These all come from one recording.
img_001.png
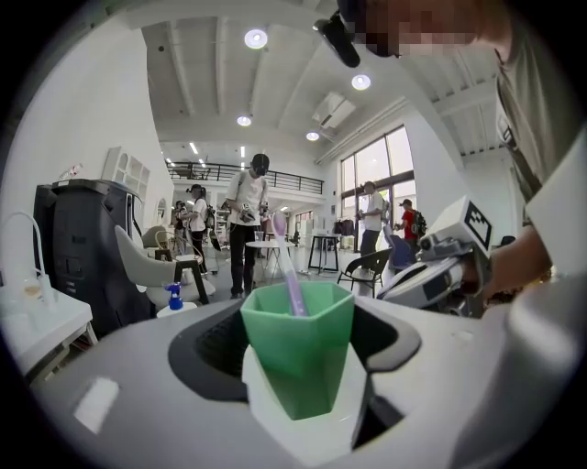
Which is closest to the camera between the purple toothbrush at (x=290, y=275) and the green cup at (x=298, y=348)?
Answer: The green cup.
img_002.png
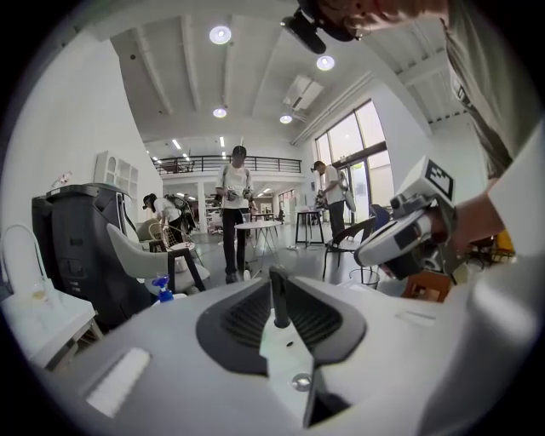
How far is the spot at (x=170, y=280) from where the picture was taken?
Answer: Approx. 0.47 meters.
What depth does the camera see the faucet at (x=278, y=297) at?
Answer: Approx. 0.28 meters.
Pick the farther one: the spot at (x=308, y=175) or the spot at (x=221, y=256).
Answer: The spot at (x=308, y=175).
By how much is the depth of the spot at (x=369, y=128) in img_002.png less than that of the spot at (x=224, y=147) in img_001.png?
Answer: 2.19 meters.
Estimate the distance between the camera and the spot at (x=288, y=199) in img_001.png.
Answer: Approx. 6.52 meters.
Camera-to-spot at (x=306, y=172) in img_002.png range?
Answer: Approx. 6.70 meters.
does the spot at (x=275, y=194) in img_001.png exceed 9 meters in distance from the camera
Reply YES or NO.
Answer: NO.
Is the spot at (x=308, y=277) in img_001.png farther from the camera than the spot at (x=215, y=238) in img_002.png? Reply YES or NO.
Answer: NO.
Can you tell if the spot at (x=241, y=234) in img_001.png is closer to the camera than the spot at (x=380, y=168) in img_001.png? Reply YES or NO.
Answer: YES.
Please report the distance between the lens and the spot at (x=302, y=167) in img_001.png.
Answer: Approx. 6.59 meters.
